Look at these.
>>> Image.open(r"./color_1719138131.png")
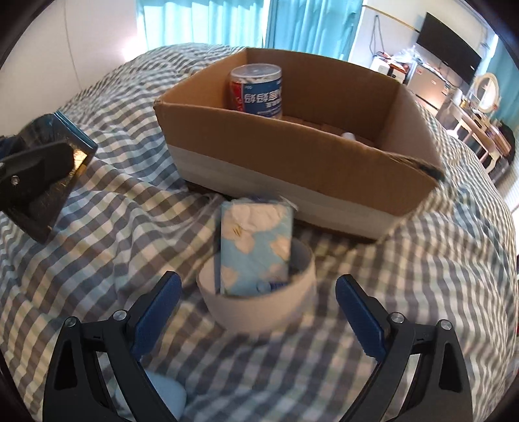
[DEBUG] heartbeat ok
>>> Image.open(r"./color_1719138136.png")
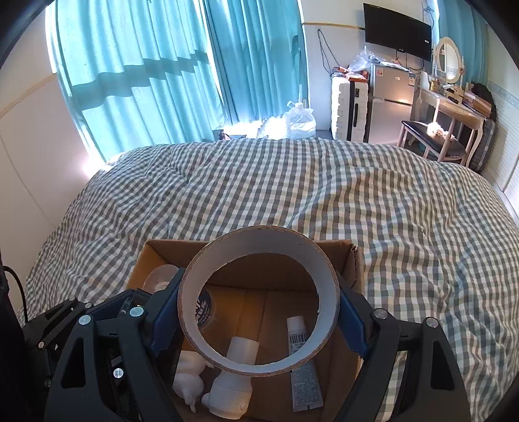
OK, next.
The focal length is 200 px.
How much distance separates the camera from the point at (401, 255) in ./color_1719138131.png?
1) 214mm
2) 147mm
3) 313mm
2
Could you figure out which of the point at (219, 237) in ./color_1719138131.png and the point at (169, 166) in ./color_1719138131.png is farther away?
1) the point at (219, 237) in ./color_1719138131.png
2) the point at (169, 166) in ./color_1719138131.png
2
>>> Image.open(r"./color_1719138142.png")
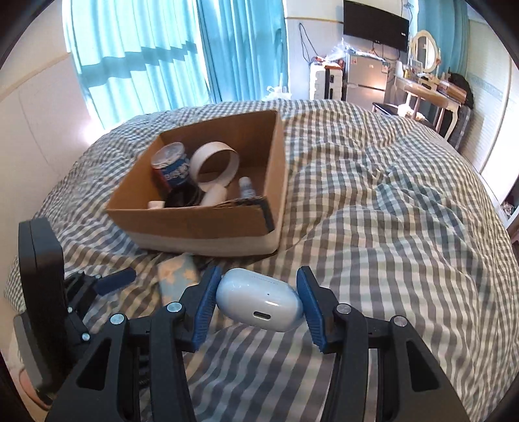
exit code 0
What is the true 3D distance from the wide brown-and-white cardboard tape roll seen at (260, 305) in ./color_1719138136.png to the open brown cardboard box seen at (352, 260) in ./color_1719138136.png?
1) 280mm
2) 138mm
2
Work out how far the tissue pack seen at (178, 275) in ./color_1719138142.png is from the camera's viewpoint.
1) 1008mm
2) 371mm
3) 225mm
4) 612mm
3
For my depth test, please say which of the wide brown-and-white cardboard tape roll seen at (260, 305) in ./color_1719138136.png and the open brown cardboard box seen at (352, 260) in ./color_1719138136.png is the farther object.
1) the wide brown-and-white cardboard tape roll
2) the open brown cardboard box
1
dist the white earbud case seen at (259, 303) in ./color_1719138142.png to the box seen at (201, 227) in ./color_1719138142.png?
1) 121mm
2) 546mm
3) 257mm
1
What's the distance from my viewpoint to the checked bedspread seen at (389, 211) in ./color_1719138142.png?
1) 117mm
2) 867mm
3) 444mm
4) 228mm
4
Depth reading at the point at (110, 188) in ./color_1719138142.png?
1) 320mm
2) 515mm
1
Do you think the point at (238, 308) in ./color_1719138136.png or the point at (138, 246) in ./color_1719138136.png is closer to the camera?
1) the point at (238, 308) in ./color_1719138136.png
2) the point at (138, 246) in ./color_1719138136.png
1
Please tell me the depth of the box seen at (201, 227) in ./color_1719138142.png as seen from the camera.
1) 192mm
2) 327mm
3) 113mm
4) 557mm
1
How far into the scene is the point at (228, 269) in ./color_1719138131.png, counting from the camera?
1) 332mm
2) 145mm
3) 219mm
2
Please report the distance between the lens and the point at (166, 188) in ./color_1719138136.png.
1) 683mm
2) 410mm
2
